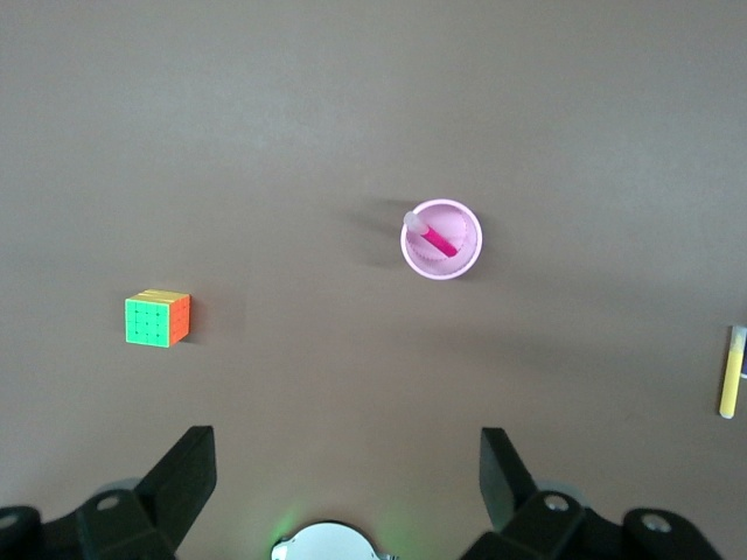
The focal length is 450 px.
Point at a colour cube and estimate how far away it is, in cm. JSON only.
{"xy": [156, 314], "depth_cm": 58.7}
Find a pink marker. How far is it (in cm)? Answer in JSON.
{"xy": [413, 222], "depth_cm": 49.1}
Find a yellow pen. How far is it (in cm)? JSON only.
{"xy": [730, 390], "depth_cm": 61.1}
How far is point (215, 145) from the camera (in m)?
0.593
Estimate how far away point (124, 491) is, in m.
0.109
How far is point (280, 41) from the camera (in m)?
0.561
